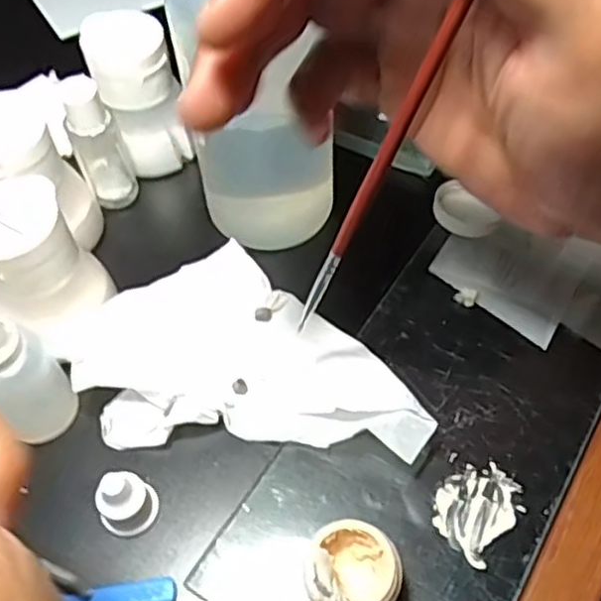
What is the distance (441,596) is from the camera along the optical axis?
23.0 cm

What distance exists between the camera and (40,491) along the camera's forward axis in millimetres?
264

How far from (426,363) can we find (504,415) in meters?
0.038

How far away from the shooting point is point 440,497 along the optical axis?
9.81 inches

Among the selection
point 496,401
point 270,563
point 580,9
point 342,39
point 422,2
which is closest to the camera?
point 580,9

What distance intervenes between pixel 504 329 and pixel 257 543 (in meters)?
0.137

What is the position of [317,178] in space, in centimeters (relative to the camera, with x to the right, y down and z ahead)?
(0.9, -5.4, 31.8)

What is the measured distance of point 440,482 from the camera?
9.94 inches

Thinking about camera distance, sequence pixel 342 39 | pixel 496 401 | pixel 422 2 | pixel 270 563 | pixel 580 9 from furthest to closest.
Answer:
1. pixel 496 401
2. pixel 270 563
3. pixel 342 39
4. pixel 422 2
5. pixel 580 9

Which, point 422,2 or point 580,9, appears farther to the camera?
point 422,2

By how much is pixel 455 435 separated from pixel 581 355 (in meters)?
0.069

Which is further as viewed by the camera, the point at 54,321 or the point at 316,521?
the point at 54,321

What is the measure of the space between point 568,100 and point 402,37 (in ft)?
0.212

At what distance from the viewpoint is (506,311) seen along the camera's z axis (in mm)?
298

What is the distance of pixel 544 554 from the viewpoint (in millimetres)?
236

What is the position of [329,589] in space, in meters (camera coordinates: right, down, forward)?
(0.009, 0.086, 0.199)

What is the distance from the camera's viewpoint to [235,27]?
0.165 metres

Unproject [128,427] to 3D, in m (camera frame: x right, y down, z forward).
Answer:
(-0.067, 0.051, 0.273)

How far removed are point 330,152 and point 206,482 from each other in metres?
0.153

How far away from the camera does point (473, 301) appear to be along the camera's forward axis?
29.9 centimetres

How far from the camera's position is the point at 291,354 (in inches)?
11.10

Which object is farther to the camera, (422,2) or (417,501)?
(417,501)

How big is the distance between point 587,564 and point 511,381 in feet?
0.250
